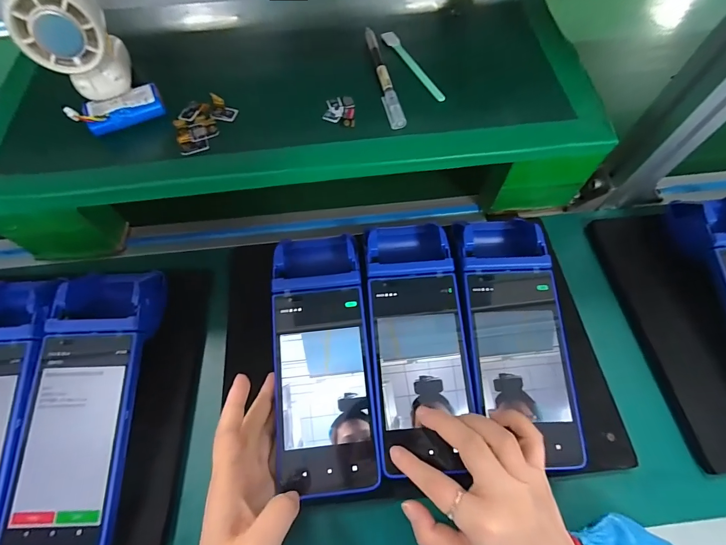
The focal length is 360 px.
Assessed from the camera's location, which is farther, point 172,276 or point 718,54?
point 172,276

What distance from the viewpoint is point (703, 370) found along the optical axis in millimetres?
321

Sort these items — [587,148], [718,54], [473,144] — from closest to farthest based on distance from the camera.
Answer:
1. [718,54]
2. [587,148]
3. [473,144]

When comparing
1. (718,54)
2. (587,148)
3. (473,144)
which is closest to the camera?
(718,54)

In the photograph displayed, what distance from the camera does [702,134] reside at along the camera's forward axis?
0.310m

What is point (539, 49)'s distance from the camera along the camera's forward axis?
0.373 m

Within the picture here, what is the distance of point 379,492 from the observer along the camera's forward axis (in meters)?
0.294

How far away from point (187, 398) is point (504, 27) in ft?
1.685

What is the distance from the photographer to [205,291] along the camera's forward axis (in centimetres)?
38.1

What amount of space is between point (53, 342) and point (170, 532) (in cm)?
18.3

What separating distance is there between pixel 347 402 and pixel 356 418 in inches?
0.56

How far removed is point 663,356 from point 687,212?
0.475 ft

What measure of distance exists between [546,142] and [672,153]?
10.9 centimetres

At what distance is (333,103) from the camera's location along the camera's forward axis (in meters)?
0.345

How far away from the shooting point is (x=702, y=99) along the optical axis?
28.2 cm

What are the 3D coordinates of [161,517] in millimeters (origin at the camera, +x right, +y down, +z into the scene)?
(-160, 193, 282)

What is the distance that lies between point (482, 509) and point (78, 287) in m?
0.388

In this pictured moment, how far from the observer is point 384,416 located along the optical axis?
0.954ft

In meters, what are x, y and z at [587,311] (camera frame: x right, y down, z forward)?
(0.249, 0.043, 0.396)

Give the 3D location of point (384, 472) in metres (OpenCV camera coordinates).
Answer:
(0.017, 0.156, 0.277)

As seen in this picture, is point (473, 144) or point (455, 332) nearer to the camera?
point (455, 332)

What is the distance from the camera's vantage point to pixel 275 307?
1.022 feet

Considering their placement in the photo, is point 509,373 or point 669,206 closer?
point 509,373
